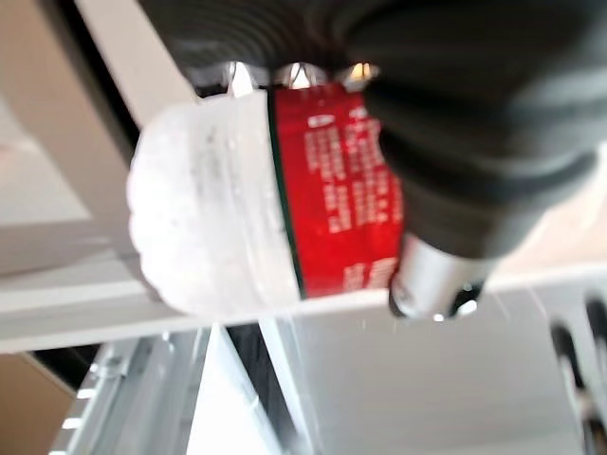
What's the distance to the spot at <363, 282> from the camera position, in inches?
~3.6 inches
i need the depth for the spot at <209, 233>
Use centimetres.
~7.9 centimetres
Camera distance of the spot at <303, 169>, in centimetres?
~7.7 centimetres
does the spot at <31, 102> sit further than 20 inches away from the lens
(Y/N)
N
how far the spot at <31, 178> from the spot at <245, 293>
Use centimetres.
~20.8 centimetres
